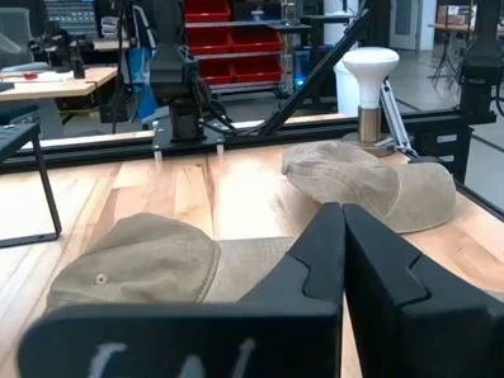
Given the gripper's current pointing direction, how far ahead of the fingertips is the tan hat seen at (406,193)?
343 mm.
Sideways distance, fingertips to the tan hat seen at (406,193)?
106 mm right.
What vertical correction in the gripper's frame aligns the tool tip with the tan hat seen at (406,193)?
154 mm down.
